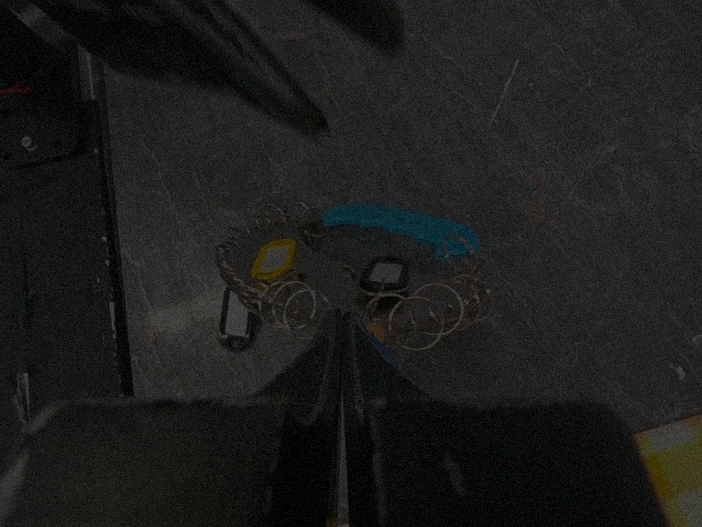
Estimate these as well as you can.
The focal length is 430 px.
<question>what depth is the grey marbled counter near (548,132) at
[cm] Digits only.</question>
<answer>31.9</answer>
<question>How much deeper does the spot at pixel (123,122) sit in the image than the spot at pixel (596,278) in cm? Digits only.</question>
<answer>5.3</answer>
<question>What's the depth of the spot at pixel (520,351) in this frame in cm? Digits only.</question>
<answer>27.8</answer>
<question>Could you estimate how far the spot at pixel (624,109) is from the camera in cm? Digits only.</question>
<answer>32.1</answer>
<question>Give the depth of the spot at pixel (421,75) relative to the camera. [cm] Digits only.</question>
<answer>33.8</answer>
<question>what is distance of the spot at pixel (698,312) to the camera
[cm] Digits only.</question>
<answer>27.9</answer>
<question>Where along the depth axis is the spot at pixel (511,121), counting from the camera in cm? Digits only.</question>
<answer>32.3</answer>
